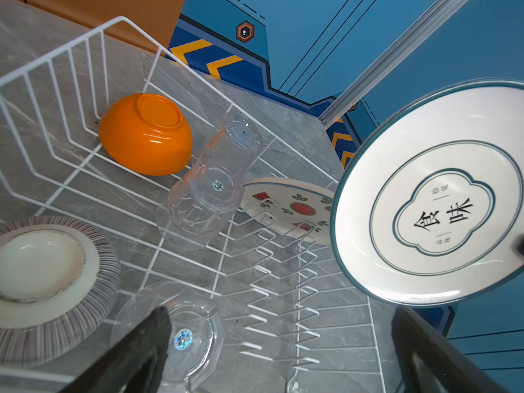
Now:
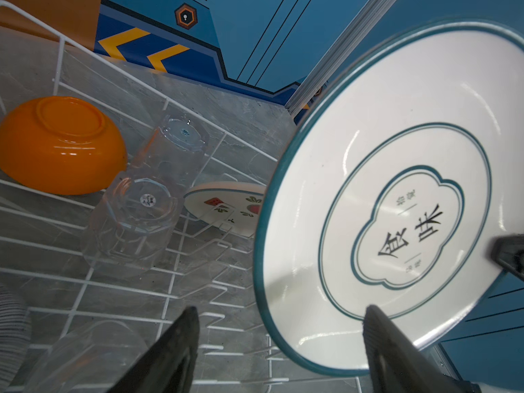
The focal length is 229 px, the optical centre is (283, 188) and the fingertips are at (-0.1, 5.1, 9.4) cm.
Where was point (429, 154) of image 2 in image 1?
[464, 161]
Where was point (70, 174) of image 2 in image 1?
[153, 158]
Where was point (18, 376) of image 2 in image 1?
[111, 313]
